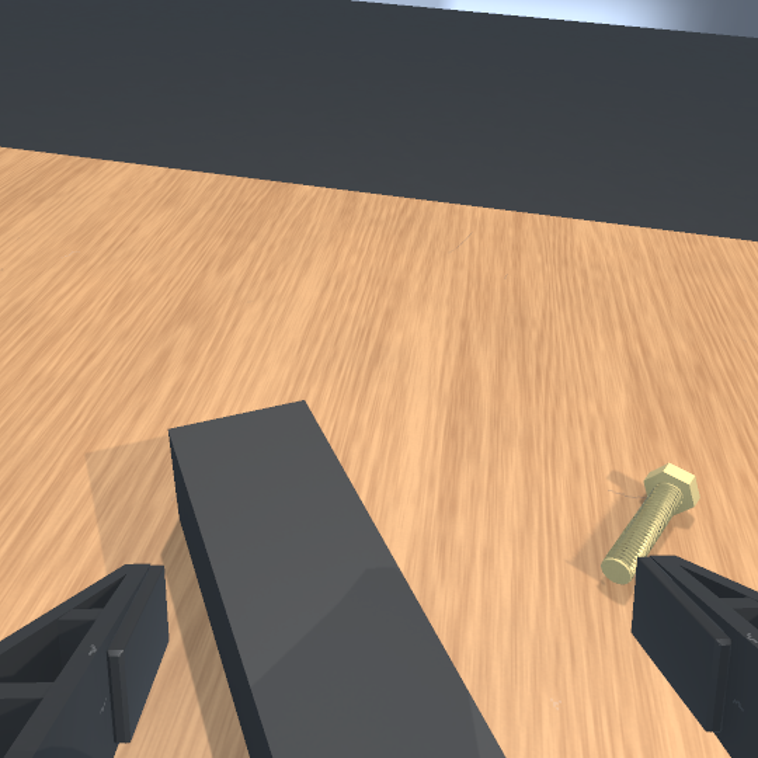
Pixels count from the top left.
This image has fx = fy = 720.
**Question:** Does the direction the gripper faces take it within 5 cm of the bolt?
**Answer:** nope

**Question:** You're trying to reach the block. Move left or right?
**Answer:** left

**Question:** Lateral offset, tool tip to the surface at (320,667)?
**Answer:** 1.2 cm to the left

**Question:** My hand camera: how far up or down to the block from my aim?
**Answer:** 1.8 cm down

